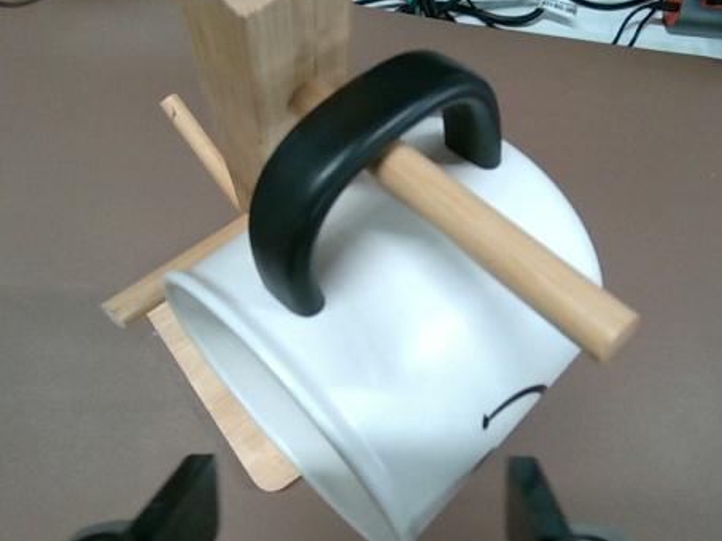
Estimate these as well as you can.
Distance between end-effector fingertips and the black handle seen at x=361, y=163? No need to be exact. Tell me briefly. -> Approximately 97 millimetres.
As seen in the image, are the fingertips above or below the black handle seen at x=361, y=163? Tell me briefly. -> In the image, the fingertips are below the black handle seen at x=361, y=163.
